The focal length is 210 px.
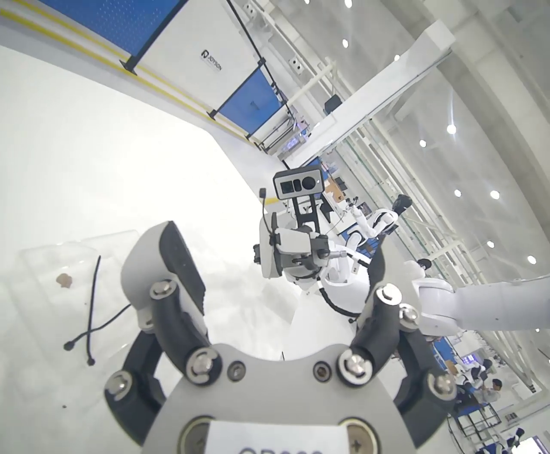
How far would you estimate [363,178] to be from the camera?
17.852 ft

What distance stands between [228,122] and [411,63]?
3.281 metres

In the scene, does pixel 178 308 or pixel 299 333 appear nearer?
pixel 178 308

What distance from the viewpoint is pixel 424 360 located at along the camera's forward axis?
71mm

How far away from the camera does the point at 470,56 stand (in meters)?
2.659

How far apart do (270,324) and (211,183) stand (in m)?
0.354

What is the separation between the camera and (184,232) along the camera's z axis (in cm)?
33.0

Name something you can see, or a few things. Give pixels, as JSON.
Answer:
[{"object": "zip ties", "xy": [90, 317]}]

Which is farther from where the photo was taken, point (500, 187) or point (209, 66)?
point (500, 187)

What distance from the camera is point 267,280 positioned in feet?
1.488

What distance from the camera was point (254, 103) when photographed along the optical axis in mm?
3713

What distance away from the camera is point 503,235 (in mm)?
4114

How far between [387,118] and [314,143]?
2.091 m

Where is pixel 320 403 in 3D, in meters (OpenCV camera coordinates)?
(0.010, 0.045, 0.050)

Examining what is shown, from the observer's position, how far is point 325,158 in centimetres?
570.7

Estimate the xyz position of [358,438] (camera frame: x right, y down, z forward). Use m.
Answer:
(0.018, 0.050, 0.045)

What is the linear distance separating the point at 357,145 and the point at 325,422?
20.116 ft

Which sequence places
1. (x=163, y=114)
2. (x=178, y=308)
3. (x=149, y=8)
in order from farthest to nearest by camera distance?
(x=149, y=8) → (x=163, y=114) → (x=178, y=308)
